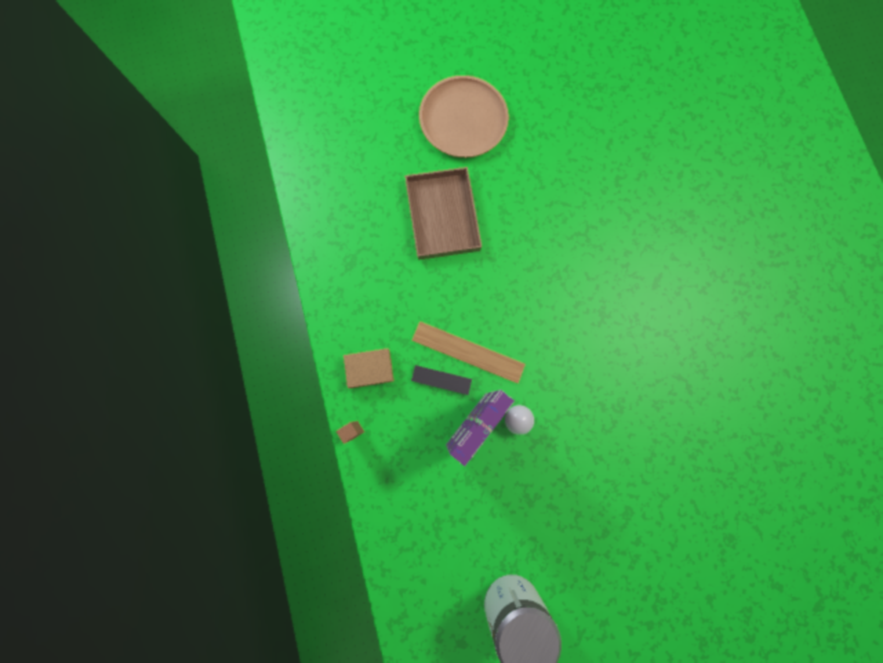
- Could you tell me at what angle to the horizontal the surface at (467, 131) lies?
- 0 degrees
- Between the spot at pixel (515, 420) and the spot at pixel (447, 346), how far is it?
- 143 millimeters
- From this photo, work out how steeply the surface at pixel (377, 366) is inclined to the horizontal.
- 0 degrees
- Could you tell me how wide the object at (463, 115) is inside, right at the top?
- 131 millimeters
